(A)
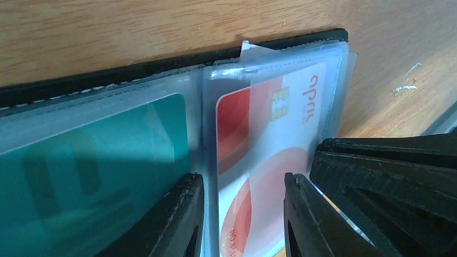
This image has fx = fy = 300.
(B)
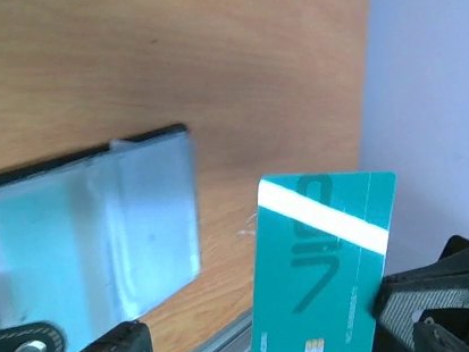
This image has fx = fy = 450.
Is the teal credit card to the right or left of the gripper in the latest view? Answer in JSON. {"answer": "right"}
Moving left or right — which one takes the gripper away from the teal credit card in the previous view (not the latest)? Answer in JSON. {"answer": "right"}
